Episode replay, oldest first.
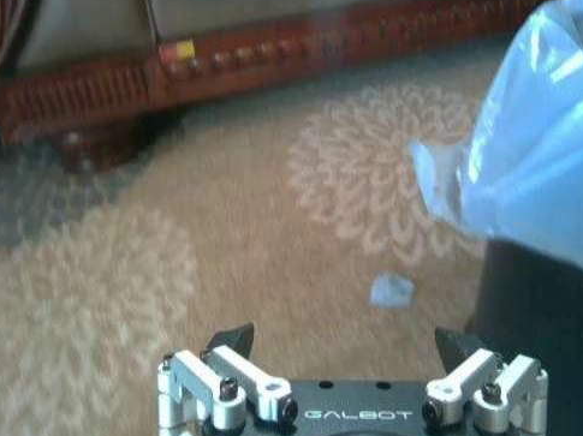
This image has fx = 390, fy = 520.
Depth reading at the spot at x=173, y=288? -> 0.541 m
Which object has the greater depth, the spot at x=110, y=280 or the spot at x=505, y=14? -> the spot at x=505, y=14
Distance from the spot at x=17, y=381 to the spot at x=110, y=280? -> 0.133 m
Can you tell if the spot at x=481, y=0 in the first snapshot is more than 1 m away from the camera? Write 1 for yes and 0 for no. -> 0
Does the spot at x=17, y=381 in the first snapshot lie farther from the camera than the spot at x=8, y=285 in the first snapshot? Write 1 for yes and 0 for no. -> 0
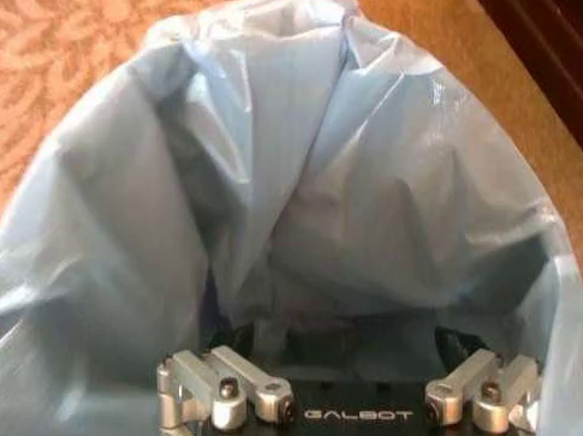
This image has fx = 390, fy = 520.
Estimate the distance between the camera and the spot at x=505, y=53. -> 0.513 m
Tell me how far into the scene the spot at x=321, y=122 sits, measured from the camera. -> 0.181 m
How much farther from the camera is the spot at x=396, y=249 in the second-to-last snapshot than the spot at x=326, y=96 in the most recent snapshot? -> 0.363 m
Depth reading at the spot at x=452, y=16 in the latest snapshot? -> 0.525 m
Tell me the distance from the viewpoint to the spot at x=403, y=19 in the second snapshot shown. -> 0.517 m
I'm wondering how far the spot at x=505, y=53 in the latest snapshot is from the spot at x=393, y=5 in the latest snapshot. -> 0.162 m
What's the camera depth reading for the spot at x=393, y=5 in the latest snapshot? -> 0.522 m
